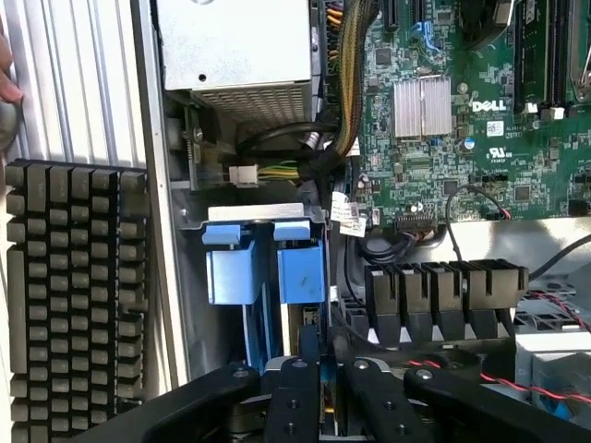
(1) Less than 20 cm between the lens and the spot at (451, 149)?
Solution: no
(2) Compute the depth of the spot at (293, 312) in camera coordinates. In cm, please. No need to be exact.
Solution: 18 cm
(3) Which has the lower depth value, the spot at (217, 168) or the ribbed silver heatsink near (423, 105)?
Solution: the spot at (217, 168)
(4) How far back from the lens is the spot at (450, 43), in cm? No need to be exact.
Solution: 28 cm
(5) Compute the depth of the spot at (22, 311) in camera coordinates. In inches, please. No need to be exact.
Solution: 12 in
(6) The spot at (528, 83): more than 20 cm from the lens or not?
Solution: yes
